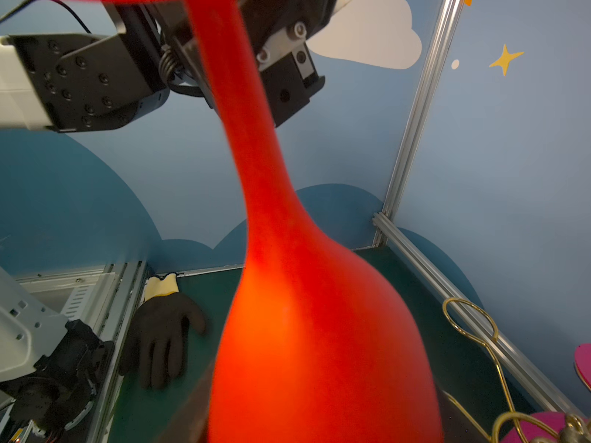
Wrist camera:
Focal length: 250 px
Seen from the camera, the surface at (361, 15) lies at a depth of 0.52 m.
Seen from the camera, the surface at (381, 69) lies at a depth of 0.59 m.
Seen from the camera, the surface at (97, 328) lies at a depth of 0.54 m.
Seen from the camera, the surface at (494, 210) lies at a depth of 0.51 m.
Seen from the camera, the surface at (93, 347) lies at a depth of 0.40 m.
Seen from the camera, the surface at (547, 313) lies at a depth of 0.45 m.
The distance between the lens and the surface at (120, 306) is 0.59 m.
